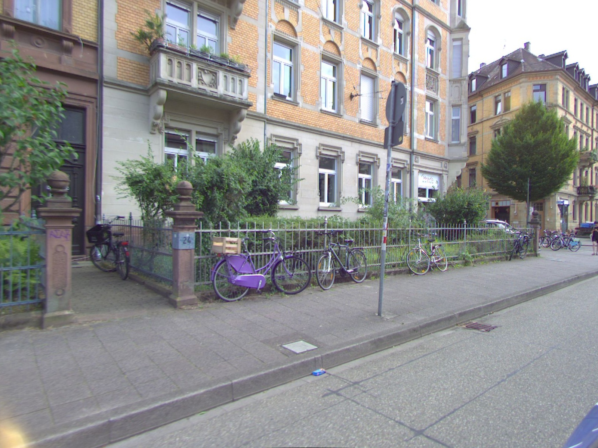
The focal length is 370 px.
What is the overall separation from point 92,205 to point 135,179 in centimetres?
312

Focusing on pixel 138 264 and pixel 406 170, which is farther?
pixel 406 170

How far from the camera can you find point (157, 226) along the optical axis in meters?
6.78

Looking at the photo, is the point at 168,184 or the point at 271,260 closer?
the point at 271,260

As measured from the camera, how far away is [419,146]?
19.9 meters

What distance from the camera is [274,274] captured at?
672cm

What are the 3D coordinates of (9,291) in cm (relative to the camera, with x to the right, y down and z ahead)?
(-441, 98, 581)

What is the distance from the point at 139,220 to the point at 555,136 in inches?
922

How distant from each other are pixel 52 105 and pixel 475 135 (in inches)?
1752

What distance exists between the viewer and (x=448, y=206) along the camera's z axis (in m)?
16.7

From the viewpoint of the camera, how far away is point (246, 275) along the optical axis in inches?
243

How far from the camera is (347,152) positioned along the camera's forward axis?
16576 millimetres

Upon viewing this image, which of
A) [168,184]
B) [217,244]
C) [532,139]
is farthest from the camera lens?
[532,139]

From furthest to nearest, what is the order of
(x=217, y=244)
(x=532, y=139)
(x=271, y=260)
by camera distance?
(x=532, y=139), (x=271, y=260), (x=217, y=244)

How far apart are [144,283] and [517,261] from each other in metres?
11.5

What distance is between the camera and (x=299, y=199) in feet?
48.8

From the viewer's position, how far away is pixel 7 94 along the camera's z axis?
4522 millimetres

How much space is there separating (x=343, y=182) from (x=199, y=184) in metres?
10.6

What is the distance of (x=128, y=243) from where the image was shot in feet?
25.8

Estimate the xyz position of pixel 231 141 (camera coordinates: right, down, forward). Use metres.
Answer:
(-2.32, -2.74, 12.76)

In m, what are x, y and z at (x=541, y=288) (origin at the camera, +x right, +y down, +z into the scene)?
(5.49, 1.40, 8.24)

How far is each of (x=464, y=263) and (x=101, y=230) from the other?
9870 millimetres

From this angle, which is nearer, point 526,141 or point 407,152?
point 407,152
